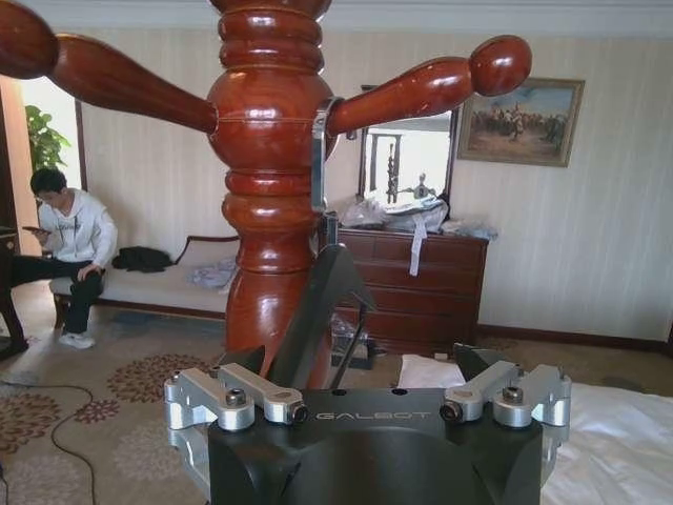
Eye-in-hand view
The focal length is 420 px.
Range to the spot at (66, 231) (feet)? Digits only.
9.6

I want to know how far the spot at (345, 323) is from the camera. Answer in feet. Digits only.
10.0

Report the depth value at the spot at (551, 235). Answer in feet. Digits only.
10.5

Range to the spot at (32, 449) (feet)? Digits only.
6.1

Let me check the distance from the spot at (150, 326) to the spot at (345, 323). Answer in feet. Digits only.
5.0

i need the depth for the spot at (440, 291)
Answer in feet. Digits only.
9.6

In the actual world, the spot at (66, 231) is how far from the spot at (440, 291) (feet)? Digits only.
8.8

